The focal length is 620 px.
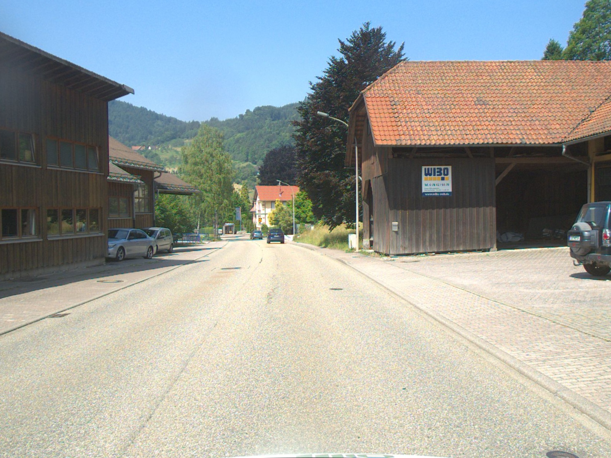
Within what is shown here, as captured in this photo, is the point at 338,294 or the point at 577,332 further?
the point at 338,294

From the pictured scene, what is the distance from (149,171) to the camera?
138 feet

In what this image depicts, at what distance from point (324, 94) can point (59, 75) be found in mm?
22959

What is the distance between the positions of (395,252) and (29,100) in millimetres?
15389

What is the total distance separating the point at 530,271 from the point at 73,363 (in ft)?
45.2

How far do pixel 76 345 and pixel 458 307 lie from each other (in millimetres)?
6713

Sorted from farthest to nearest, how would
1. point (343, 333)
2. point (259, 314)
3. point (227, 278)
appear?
point (227, 278) → point (259, 314) → point (343, 333)

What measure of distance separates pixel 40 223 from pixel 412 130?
588 inches

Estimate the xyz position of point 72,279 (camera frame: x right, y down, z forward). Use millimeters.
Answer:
(-7618, 1591, 20236)

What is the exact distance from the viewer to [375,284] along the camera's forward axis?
16656mm

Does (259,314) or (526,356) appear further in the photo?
(259,314)

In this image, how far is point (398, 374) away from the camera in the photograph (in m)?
6.50

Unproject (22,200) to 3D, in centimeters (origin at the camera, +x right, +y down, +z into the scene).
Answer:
(-929, -91, 2033)

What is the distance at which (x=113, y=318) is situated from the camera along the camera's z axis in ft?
35.8

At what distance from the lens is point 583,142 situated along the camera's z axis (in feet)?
92.4

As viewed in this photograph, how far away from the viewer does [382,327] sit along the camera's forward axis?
31.2 feet

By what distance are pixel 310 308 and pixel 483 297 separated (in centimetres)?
352

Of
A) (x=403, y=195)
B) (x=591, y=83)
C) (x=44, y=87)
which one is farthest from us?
(x=591, y=83)

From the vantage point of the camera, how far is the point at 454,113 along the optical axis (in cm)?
2713

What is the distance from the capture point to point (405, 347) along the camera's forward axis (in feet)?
26.2

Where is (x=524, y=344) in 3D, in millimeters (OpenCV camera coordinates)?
(2781, 1399, 7819)

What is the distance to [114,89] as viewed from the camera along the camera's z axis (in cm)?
2524

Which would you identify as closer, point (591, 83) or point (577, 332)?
point (577, 332)
